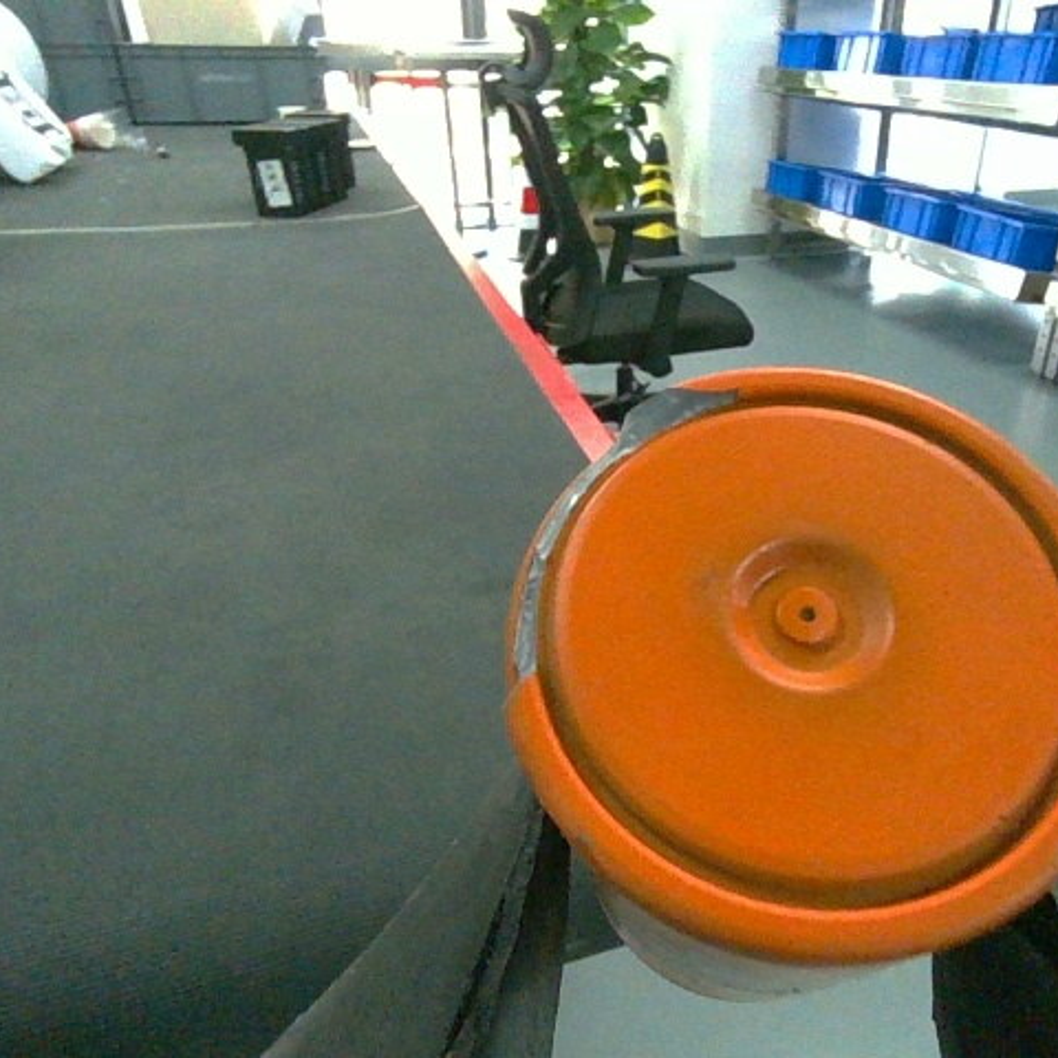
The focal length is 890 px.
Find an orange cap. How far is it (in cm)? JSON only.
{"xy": [823, 715], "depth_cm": 6.5}
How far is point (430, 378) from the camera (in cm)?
82.3
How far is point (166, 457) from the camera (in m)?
0.668
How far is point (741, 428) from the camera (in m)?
0.069
